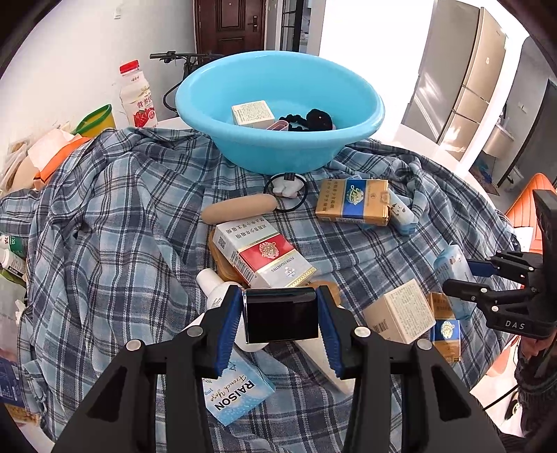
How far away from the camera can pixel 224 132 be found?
196 millimetres

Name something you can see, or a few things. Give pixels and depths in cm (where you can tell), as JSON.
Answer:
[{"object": "gold-and-blue pack", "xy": [352, 202], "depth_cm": 24.2}, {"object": "drink bottle", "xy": [136, 98], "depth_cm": 28.6}, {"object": "blue basin", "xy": [279, 139], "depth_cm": 19.4}, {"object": "red-and-white cigarette pack", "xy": [261, 254], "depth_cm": 19.0}, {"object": "small black box", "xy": [280, 315], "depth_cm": 10.6}, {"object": "hair tie", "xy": [306, 192]}]

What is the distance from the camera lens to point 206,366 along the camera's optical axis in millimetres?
61

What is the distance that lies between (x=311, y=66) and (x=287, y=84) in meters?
0.066

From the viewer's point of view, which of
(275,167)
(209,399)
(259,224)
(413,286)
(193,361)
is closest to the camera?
(193,361)

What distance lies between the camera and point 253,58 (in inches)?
12.38

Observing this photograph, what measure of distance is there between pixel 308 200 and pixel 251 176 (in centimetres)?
9.3

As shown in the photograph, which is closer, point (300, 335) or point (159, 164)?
point (300, 335)

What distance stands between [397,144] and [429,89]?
1618mm

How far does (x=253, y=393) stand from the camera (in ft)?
0.448

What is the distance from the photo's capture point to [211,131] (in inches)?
7.87

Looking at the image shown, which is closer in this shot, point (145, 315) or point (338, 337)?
point (338, 337)

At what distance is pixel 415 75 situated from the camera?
1.227m

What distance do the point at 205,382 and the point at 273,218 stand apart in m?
0.203

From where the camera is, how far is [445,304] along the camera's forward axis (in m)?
0.185

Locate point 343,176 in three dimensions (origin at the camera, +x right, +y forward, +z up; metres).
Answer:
(0.101, 0.314, 0.092)

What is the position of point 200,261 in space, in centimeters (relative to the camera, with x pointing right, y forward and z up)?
(-8.7, 22.7, -2.9)

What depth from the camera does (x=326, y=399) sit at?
14.8 centimetres
